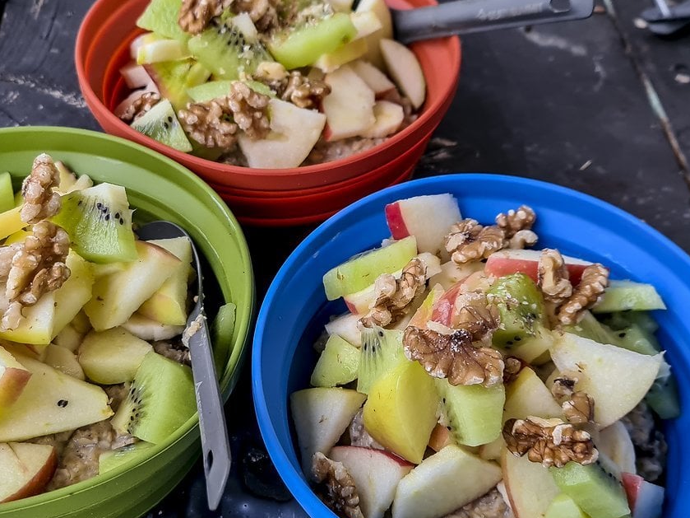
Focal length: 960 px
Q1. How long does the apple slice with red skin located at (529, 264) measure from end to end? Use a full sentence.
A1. Lengthwise, the apple slice with red skin located at (529, 264) comes in at around 0.036 meters.

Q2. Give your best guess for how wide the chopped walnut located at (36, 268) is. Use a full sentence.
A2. The true width of the chopped walnut located at (36, 268) is 0.019 meters.

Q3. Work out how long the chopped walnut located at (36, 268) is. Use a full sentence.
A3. The object referred to as the chopped walnut located at (36, 268) is roughly 0.038 meters long.

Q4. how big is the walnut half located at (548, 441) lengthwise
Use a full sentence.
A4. A ruler laid along the walnut half located at (548, 441) would read about 0.030 meters.

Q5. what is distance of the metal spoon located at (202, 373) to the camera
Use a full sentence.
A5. Seen from the camera, the metal spoon located at (202, 373) lies at a depth of 0.306 meters.

